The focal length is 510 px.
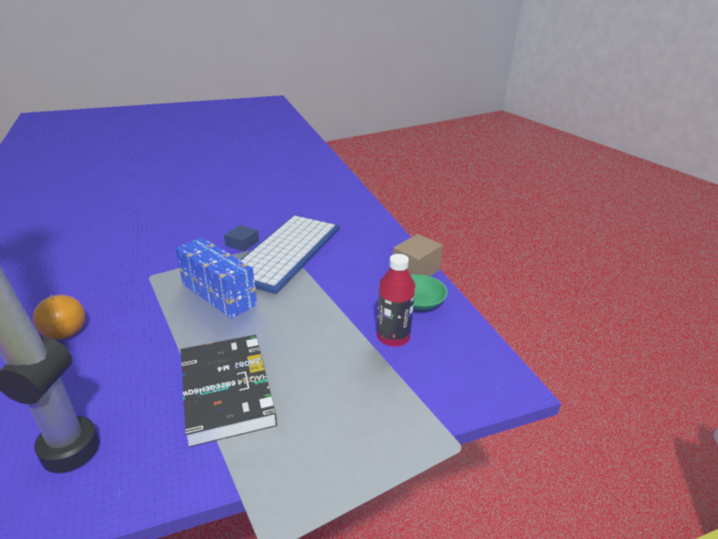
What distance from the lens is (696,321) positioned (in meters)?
2.06

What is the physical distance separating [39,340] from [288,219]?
720 millimetres

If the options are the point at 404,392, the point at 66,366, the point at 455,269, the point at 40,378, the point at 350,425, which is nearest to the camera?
the point at 40,378

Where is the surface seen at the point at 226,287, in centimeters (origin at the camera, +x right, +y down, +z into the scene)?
(-23.7, 3.3, 90.8)

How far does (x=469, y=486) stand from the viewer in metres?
1.41

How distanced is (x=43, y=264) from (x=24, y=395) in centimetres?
59.3

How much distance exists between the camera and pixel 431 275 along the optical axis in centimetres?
108.3

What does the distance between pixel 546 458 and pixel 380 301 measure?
955mm

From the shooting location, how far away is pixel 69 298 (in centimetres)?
87.9

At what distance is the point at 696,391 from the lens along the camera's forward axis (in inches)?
68.15

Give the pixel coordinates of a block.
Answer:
(241,238)

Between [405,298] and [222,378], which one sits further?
[405,298]

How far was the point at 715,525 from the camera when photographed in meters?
1.33

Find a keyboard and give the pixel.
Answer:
[287, 251]

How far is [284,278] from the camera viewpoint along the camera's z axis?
40.84 inches

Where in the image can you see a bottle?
(396, 303)

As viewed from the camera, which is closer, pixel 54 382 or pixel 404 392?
pixel 54 382

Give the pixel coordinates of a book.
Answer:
(225, 391)

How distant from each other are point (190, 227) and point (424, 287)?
23.65 inches

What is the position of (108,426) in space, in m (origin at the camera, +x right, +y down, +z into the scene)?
(-0.364, 0.227, 0.735)

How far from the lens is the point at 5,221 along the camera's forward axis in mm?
1247
